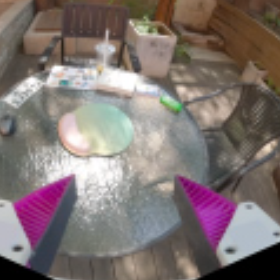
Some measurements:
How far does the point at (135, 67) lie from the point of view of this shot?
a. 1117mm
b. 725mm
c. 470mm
a
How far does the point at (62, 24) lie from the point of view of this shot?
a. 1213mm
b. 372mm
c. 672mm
a
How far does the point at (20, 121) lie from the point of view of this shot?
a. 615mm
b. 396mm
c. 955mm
a
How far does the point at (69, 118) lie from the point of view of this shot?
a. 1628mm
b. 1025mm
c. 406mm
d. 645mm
d
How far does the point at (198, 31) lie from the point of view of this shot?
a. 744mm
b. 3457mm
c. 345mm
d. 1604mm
b
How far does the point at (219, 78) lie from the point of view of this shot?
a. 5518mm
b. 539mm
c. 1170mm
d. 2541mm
d
